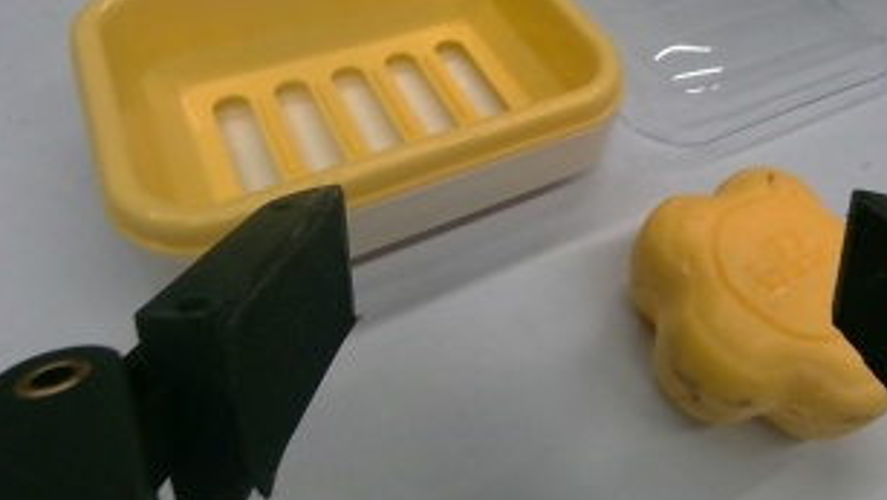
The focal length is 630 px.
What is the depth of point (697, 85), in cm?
22.7
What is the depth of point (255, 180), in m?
0.170
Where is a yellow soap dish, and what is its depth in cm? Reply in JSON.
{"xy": [353, 85], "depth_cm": 19.8}
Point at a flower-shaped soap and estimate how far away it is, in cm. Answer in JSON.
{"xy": [749, 307], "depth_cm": 13.0}
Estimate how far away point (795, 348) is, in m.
0.126
